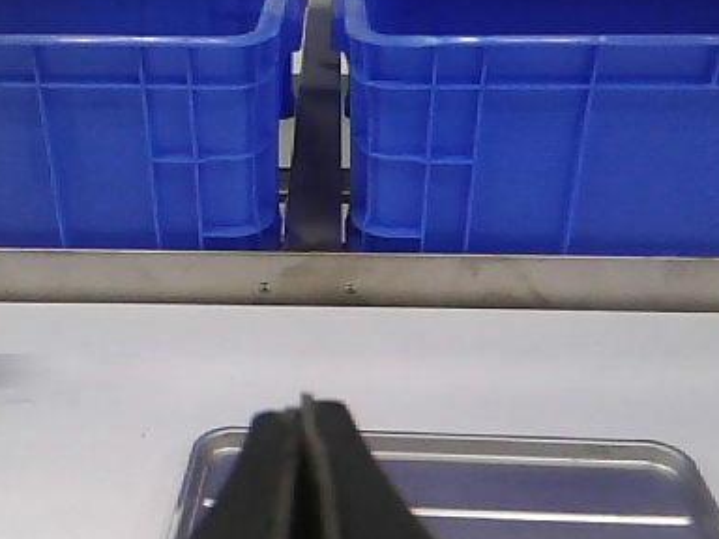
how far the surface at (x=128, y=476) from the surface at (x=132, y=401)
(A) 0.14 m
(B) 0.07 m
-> (B)
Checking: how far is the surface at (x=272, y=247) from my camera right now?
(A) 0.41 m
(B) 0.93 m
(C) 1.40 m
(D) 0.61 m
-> (D)
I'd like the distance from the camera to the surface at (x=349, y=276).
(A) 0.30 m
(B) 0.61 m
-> (B)
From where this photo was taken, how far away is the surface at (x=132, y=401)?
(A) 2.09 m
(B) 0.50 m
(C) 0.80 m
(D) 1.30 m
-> (B)
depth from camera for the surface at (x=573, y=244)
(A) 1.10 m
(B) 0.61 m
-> (B)
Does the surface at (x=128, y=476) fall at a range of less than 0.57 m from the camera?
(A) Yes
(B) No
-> (A)
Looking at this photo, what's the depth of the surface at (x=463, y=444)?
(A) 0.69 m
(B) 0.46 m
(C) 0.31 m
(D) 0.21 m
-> (B)
